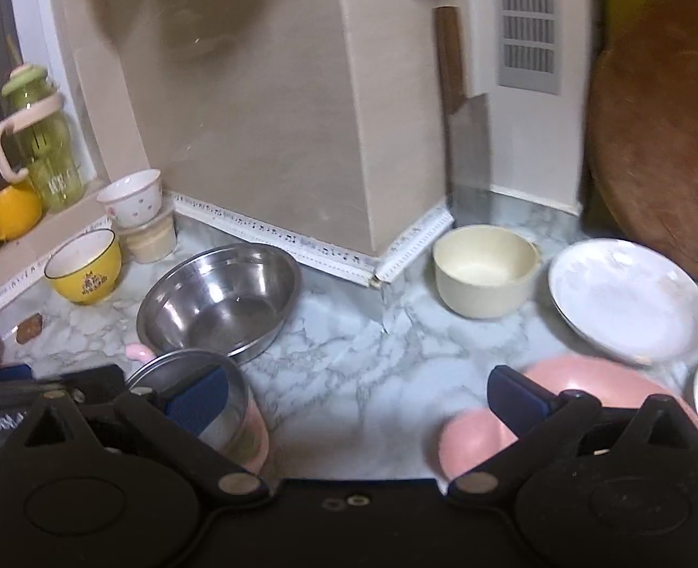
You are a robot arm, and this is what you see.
**Question:** Now determine: the point at column 581, row 474 or the point at column 688, row 248, which is farther from the camera?
**Answer:** the point at column 688, row 248

**Question:** Now determine: the point at column 390, row 60 or the point at column 339, row 281, which is farther from the camera?
**Answer:** the point at column 339, row 281

**Question:** Now determine: the point at column 55, row 134 or the point at column 501, row 304, which is farther from the camera?
**Answer:** the point at column 55, row 134

**Question:** At what distance from the camera does the point at column 659, row 89 appear?
**Answer:** about 30.2 cm

**Question:** Distance between the point at column 339, row 281 and the point at column 55, row 134 please
**Answer:** about 54.0 cm

**Question:** What's the spatial distance between the point at column 501, row 304 and the point at column 659, row 89?
**Answer:** about 30.6 cm

